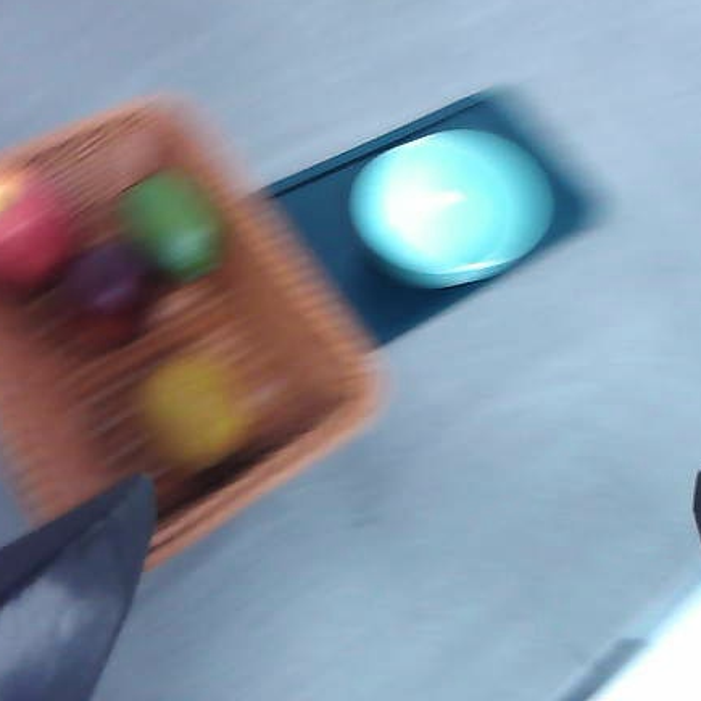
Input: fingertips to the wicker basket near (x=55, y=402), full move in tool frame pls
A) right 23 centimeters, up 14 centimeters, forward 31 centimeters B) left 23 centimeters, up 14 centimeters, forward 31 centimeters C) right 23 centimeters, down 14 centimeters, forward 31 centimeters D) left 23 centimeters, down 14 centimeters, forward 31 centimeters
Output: D)
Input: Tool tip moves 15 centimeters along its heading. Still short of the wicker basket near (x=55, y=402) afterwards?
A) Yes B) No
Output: A)
